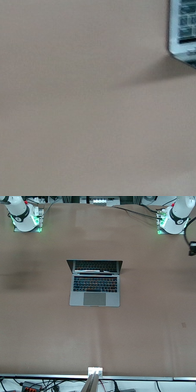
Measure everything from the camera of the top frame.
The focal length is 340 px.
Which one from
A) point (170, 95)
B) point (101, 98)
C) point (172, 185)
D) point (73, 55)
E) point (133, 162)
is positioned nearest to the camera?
point (73, 55)

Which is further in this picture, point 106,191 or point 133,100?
point 106,191

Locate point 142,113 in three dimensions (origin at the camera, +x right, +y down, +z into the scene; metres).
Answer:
(0.078, 0.028, 0.615)

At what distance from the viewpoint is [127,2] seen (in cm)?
52.1

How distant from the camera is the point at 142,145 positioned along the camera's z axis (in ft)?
2.115

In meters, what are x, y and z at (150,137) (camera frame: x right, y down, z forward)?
(0.097, 0.073, 0.642)

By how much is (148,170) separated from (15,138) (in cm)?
27.4

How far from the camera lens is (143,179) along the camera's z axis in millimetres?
681

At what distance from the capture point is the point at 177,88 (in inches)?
24.18

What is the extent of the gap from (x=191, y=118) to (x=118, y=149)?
0.150 metres

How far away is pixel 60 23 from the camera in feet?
1.655

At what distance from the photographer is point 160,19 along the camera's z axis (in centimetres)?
55.0

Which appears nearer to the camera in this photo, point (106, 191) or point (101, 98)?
point (101, 98)

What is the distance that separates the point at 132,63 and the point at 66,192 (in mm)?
275

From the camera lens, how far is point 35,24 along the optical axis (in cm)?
49.4

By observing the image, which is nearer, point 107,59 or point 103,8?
point 103,8

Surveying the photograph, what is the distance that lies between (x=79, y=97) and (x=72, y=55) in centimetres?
7.5

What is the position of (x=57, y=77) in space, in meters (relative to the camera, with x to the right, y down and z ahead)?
(-0.066, -0.034, 0.539)

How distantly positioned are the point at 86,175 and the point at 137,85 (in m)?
0.198

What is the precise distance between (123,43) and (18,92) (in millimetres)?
186

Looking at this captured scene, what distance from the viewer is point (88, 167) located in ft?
2.067

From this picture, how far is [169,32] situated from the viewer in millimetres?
562

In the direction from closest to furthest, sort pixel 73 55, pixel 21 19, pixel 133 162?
pixel 21 19 < pixel 73 55 < pixel 133 162
